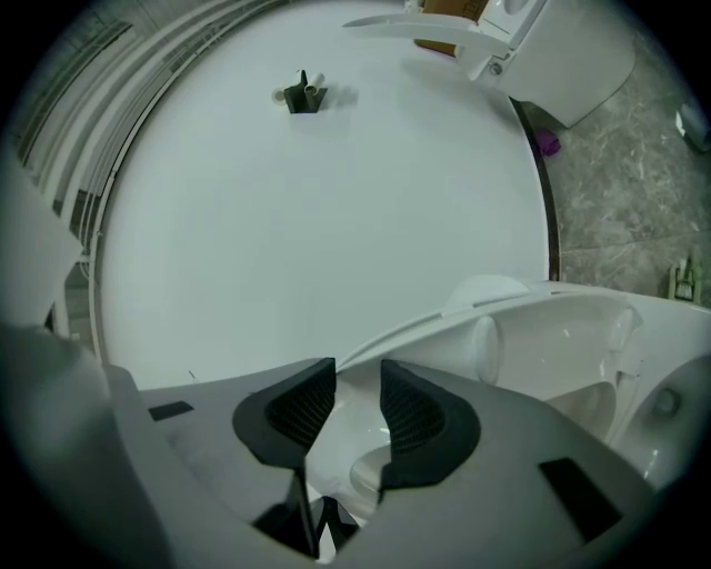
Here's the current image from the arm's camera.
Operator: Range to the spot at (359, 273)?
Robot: 41.7 cm, roughly.
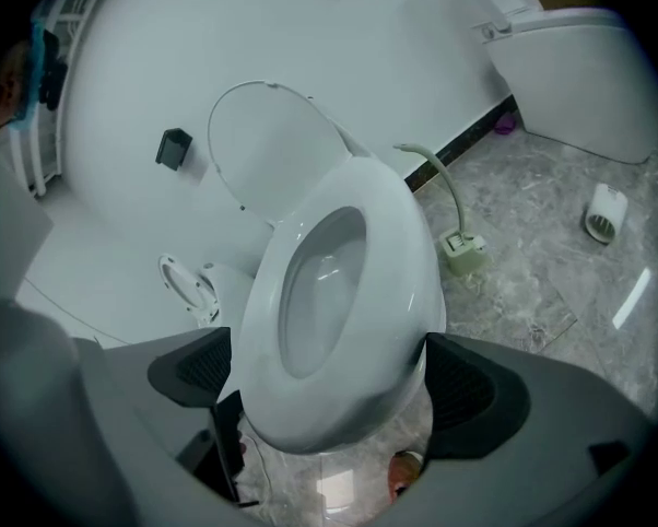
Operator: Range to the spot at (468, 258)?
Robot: 35.7 cm, roughly.
